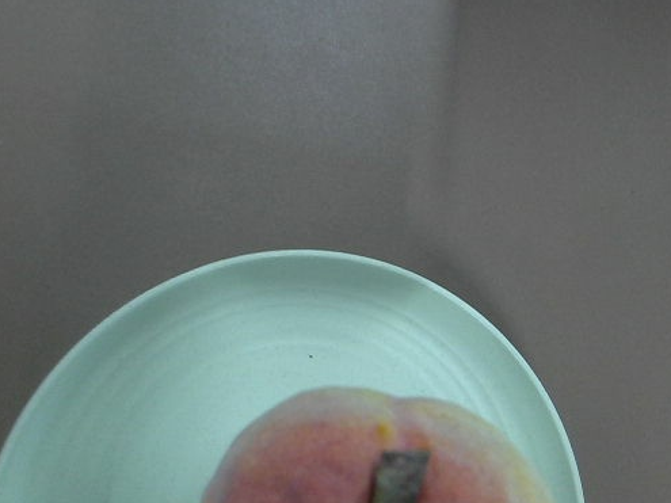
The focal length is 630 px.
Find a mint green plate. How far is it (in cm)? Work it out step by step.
Pixel: (124, 434)
Endpoints: (42, 384), (538, 382)
Span in the image = sqrt((538 - 42)**2 + (384 - 382)**2) = 496 px
True span ~ 19.7 cm
Distance from the camera = focal length * true span / span in the image = 630 * 19.7 / 496 = 25.0 cm
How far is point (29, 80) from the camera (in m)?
0.277
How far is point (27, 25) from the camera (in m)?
0.279
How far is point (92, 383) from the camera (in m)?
0.241
